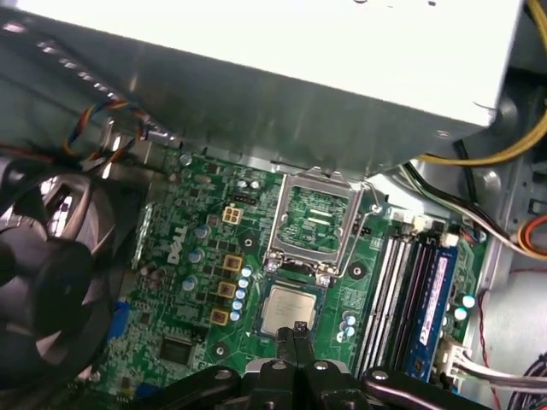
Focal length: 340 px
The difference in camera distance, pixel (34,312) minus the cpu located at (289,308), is -10.3 centimetres.
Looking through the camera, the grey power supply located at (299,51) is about 8.8 centimetres away.
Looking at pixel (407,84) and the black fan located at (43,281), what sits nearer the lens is pixel (407,84).
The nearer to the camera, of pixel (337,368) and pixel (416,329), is pixel (337,368).
